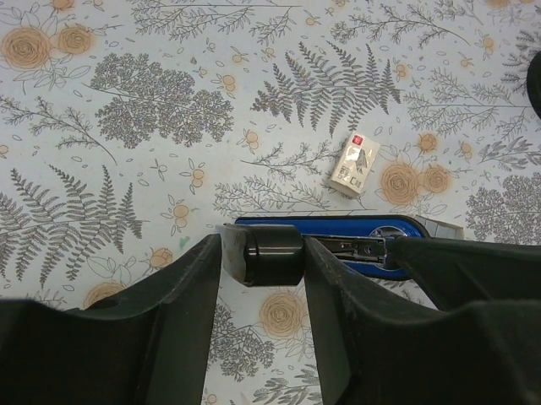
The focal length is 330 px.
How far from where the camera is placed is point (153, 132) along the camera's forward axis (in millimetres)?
297

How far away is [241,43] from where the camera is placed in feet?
1.051

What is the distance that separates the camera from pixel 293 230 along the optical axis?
0.145m

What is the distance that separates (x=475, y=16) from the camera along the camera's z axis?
36.9 centimetres

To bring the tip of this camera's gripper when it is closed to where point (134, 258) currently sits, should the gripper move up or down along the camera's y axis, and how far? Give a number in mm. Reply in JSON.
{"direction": "down", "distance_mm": 27}

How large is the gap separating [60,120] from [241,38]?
0.182 m

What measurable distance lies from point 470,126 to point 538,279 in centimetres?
24.4

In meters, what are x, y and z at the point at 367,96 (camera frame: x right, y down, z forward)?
(0.105, -0.111, 0.335)

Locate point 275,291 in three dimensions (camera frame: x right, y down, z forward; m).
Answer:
(0.011, 0.077, 0.297)

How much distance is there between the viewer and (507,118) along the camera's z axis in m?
0.359

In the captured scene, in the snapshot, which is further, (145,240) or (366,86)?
(366,86)

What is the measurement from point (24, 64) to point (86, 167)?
0.107 metres

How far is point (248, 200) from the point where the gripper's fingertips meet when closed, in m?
0.156

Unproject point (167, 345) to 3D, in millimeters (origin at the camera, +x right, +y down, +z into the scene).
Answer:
(-20, 29, 68)

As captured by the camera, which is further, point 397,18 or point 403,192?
point 397,18

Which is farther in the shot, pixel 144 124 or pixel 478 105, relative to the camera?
pixel 478 105

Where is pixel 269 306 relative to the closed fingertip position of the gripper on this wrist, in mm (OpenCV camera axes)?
(6, 72, 145)

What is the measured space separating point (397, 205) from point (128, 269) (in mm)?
256

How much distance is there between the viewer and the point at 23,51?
0.287 meters

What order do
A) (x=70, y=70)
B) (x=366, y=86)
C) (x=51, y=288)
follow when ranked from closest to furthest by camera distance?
1. (x=51, y=288)
2. (x=70, y=70)
3. (x=366, y=86)

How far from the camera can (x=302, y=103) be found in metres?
0.323

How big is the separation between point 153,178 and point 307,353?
0.207 metres

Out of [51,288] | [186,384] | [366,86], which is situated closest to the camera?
[186,384]

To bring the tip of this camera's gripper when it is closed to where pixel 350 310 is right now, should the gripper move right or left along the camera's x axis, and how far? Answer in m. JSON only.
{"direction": "right", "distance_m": 0.021}

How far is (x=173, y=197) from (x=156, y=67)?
0.402 ft

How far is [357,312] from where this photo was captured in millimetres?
69

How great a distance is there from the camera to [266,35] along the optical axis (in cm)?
32.6
